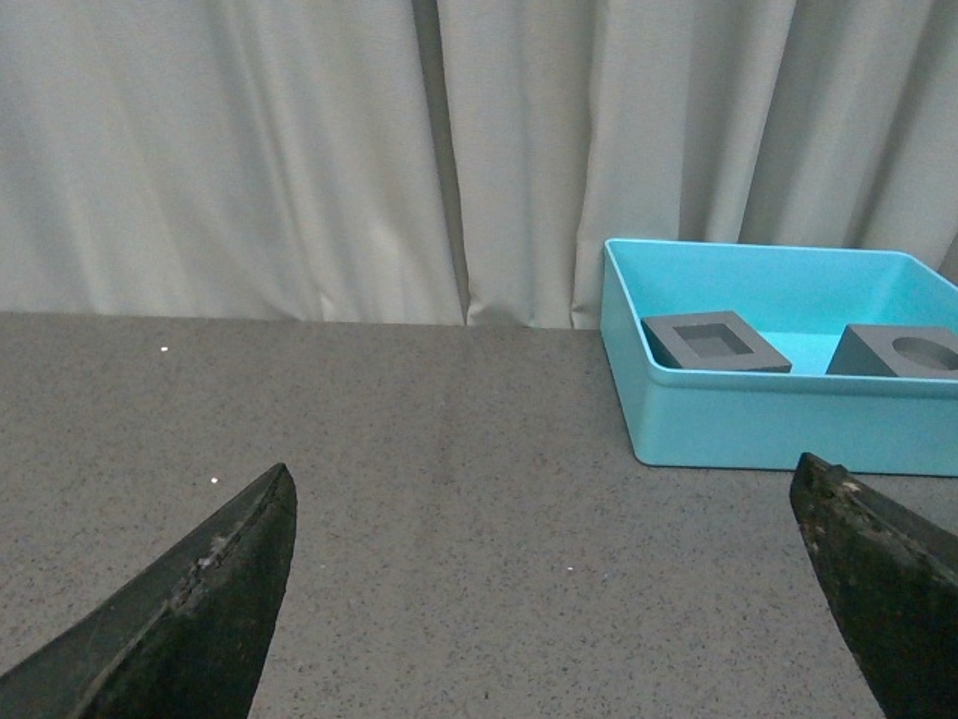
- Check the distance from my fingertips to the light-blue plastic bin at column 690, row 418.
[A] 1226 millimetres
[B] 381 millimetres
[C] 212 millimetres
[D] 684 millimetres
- B
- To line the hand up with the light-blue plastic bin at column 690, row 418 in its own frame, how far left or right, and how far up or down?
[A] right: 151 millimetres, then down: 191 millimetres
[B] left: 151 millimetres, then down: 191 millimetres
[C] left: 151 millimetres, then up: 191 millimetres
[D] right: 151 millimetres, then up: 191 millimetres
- A
